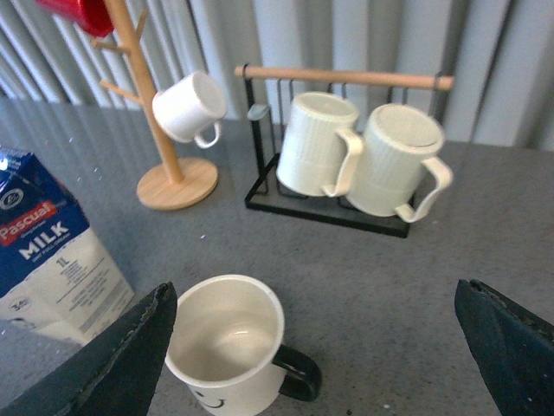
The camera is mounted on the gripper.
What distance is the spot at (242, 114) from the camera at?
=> Roughly 712 millimeters.
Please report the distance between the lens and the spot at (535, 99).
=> Roughly 523 millimeters.
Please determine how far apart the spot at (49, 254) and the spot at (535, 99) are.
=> Roughly 669 millimeters.
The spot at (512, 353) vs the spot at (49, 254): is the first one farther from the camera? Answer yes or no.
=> No.
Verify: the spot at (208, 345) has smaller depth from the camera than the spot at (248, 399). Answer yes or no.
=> No.
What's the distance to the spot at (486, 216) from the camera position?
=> Roughly 444 millimeters.
